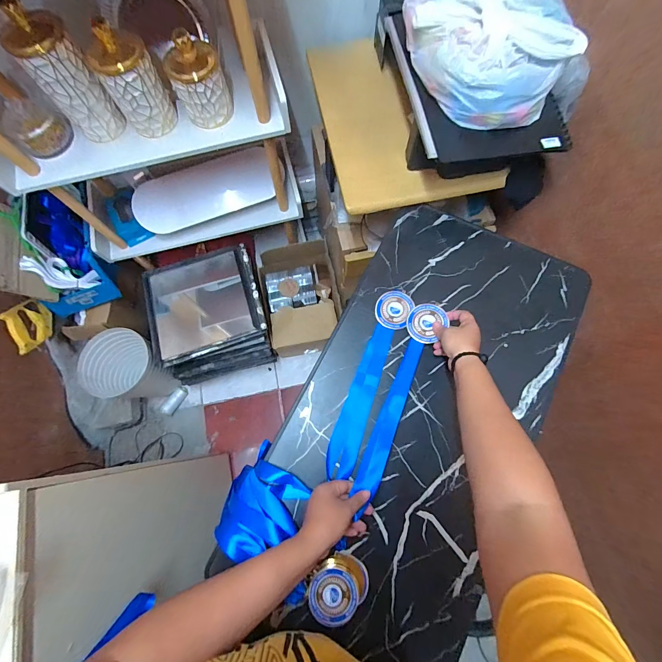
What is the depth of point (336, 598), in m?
0.497
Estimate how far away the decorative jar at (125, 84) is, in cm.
64.6
